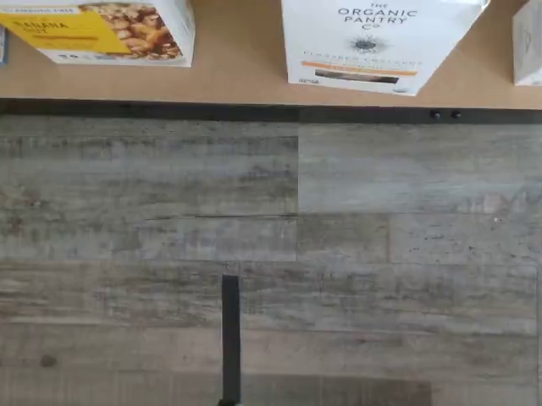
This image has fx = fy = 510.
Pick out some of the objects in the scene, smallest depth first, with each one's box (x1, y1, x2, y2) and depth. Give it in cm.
white box: [282, 0, 489, 96], 36.3 cm
white box: [0, 0, 195, 67], 39.9 cm
white box: [0, 25, 8, 66], 48.1 cm

